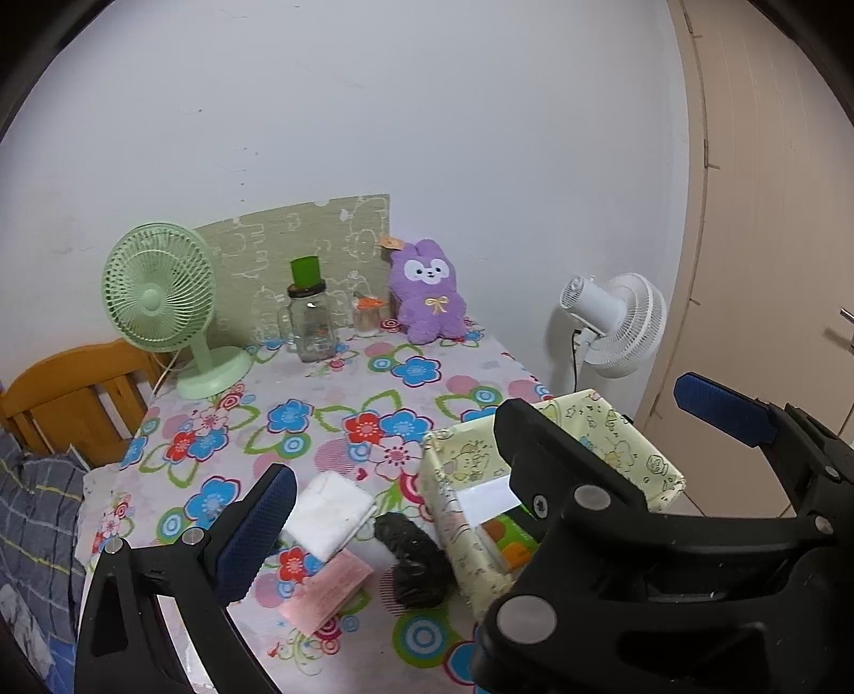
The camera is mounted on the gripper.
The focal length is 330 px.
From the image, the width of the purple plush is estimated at twelve centimetres.
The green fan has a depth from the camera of thirty-four centimetres.
